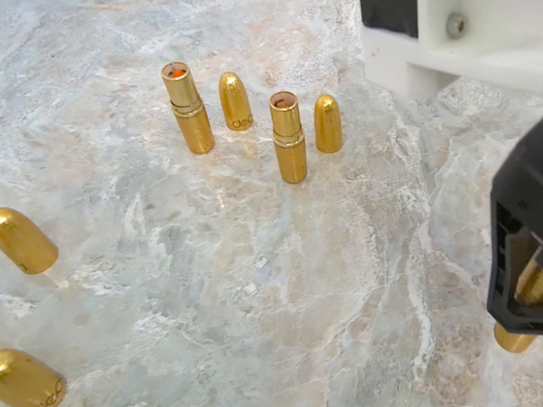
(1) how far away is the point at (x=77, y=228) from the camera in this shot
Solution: Around 30.8 centimetres
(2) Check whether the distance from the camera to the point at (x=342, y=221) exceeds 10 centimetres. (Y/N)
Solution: Y
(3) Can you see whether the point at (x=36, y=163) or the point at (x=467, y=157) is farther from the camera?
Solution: The point at (x=36, y=163)
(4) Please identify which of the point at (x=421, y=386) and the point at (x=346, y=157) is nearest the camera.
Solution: The point at (x=421, y=386)
